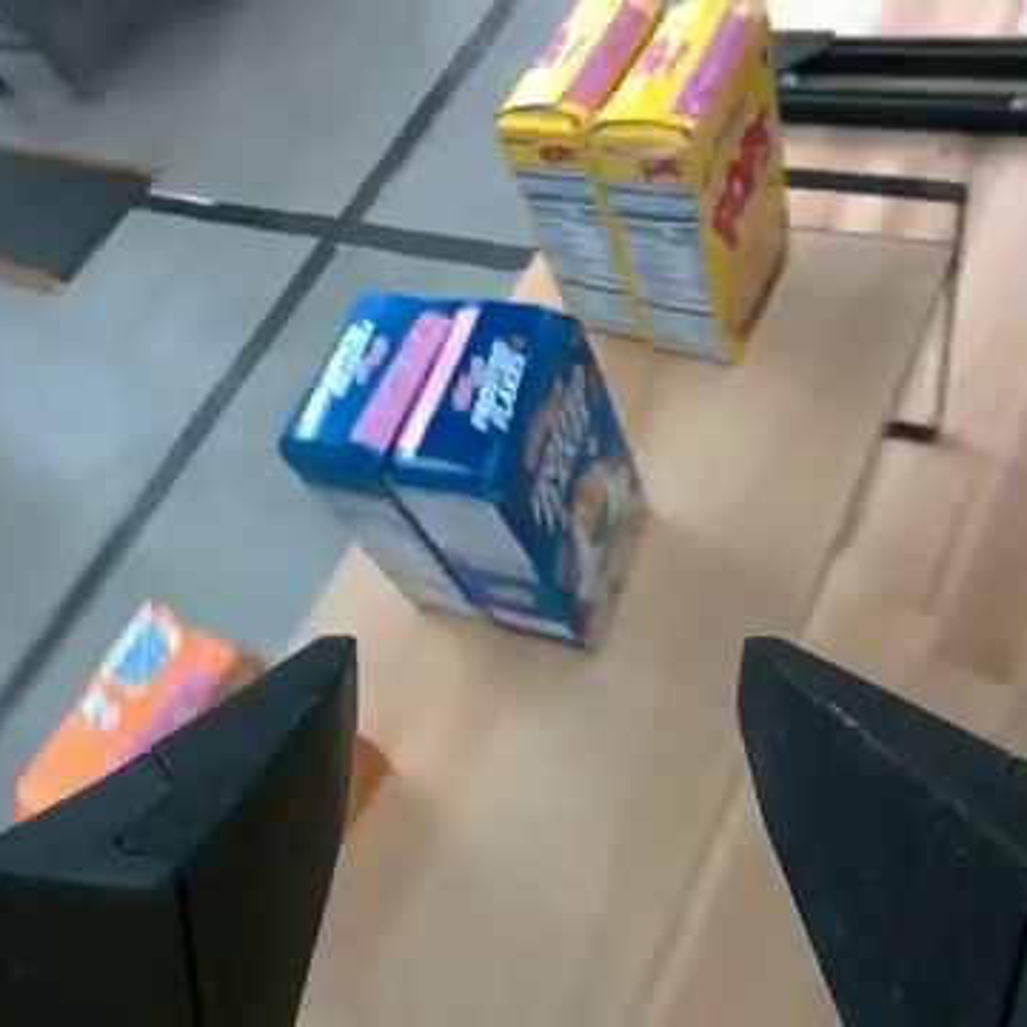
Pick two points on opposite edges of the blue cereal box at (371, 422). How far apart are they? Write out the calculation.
Physical span: about 10.2 cm
Edges: (364, 298), (381, 568)
Span in pixels = sqrt((381 - 364)^2 + (568 - 298)^2) = 271 px
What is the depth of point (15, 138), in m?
3.101
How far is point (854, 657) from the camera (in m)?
0.472
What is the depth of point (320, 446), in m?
0.294
